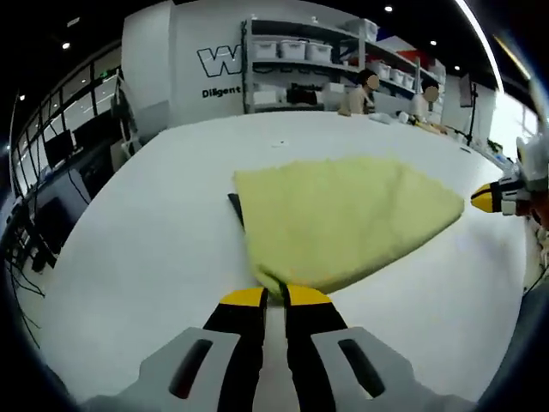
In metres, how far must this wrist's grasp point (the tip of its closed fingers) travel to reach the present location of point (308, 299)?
0.039

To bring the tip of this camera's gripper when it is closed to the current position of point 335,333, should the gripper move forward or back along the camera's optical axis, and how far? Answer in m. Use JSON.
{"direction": "back", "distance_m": 0.066}

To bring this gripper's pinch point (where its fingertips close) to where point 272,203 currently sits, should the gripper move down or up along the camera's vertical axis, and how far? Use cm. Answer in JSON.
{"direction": "up", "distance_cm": 5.3}

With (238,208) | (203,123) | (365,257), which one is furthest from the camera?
(203,123)

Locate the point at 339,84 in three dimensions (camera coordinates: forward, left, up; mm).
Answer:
(1904, -795, 1591)

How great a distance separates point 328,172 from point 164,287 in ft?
0.884

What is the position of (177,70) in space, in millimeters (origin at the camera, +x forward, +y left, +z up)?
(1608, 1311, 1765)

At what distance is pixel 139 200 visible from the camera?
24.1 centimetres

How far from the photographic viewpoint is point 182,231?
185 mm

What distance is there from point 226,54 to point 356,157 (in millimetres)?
2485

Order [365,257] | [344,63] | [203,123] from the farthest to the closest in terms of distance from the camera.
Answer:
[344,63]
[203,123]
[365,257]

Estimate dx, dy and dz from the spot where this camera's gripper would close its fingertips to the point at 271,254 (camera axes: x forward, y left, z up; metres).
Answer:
(0.024, 0.003, 0.010)

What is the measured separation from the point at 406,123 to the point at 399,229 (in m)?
1.316

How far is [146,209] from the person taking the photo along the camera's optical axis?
0.720 feet

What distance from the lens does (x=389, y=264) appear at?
14.2 cm

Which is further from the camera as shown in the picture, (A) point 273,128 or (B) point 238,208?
(A) point 273,128

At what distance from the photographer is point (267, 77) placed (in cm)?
206.8

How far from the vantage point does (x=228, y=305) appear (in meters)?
0.082

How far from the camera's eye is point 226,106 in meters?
2.146

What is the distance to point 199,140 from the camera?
0.501 metres

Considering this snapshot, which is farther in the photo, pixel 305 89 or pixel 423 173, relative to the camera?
pixel 305 89

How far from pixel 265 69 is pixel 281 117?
6.324 ft

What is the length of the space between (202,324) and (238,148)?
14.51 inches

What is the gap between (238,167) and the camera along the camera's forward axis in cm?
31.5

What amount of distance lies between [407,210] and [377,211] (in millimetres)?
50

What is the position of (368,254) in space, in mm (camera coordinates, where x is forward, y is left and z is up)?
(153, -85, -46)
